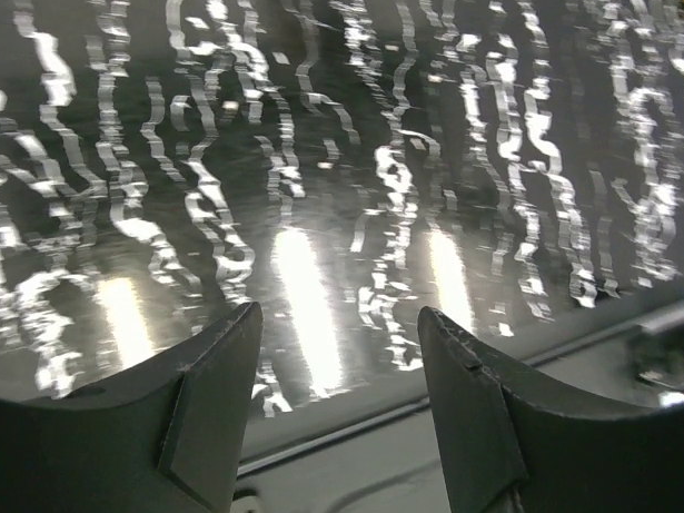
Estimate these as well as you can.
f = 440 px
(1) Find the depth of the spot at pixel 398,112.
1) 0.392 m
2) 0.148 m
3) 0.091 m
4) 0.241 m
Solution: 1
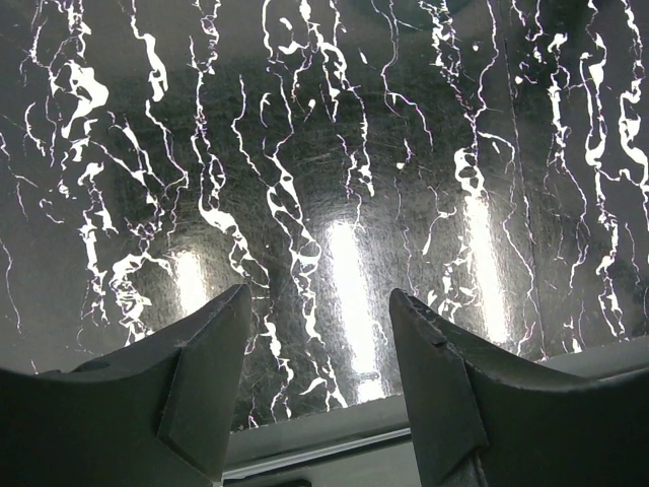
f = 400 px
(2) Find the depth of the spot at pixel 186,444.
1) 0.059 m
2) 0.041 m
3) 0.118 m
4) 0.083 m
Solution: 4
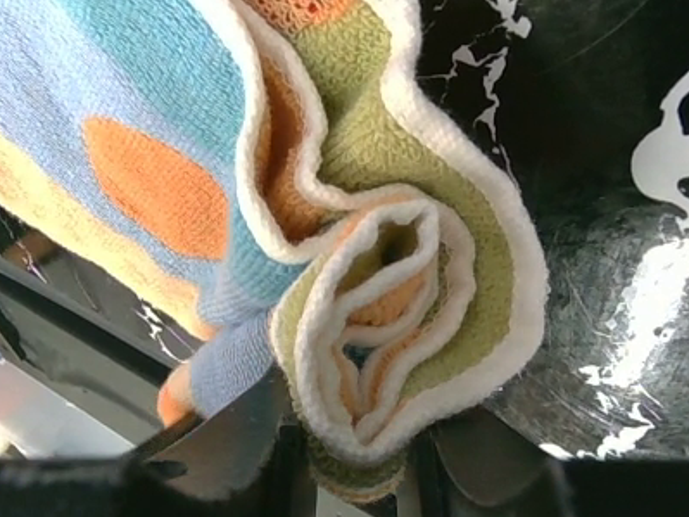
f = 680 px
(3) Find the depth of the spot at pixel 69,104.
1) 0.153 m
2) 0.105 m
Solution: 1
